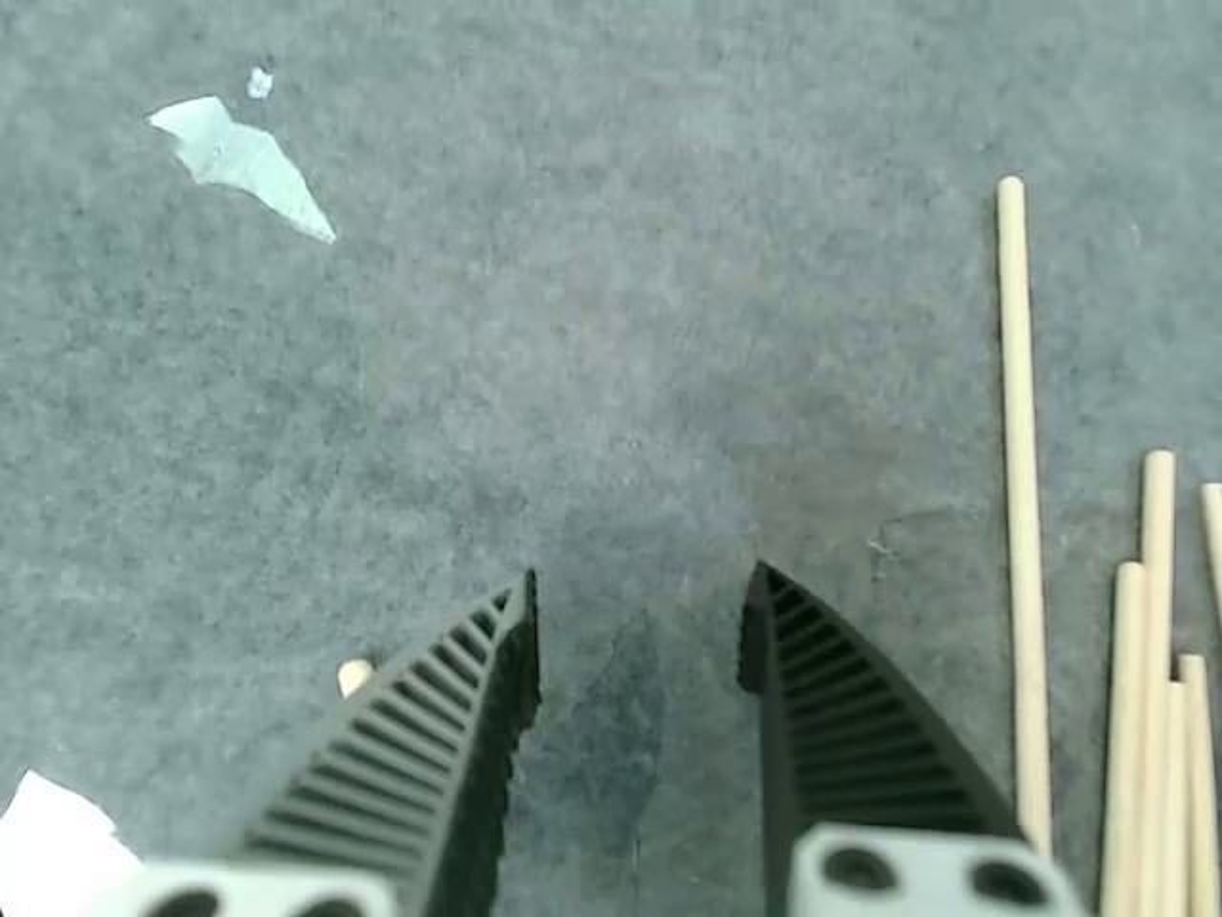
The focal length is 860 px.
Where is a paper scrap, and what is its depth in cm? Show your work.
Pixel: (222, 151)
Opposite edges: (161, 109), (327, 222)
Span in the image = sqrt((327 - 161)**2 + (222 - 109)**2) = 201 px
Actual span ~ 3.9 cm
Distance from the camera = focal length * actual span / span in the image = 860 * 3.9 / 201 = 16.7 cm
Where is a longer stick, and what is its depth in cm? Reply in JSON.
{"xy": [1033, 774], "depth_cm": 16.6}
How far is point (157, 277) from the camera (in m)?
0.16
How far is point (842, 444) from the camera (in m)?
0.18
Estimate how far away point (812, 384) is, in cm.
18.2
